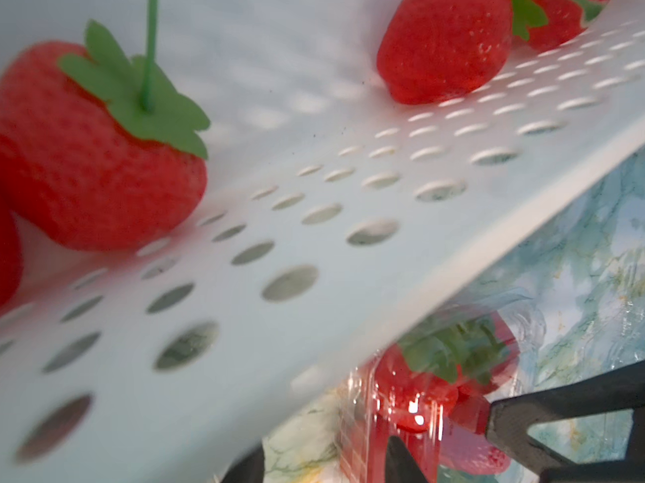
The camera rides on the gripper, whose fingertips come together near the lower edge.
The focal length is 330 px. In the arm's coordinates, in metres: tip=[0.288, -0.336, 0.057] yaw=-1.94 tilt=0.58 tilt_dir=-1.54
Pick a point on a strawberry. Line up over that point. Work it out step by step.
Strawberry: at (445, 43)
Spot straight below the gripper: (260, 382)
Offset right in the image ≈ 0.050 m
Offset up in the image ≈ 0.108 m
Image right, in the arm's axes = (cos(yaw), sin(yaw)) = (cos(-1.94), sin(-1.94)) = (-0.361, -0.933)
Image up, in the arm's axes = (-sin(yaw), cos(yaw)) = (0.933, -0.361)
Move = offset right · image right + offset up · image up = 0.050 · (-0.361, -0.933) + 0.108 · (0.933, -0.361) = (0.083, -0.086) m
Target = tip + move = (0.288, -0.336) + (0.083, -0.086) = (0.371, -0.422) m
Distance to move = √(0.083² + (-0.086)²) = 0.120 m
Lined up to begin with (within 0.02 m)? 0.120 ≥ 0.02, so no
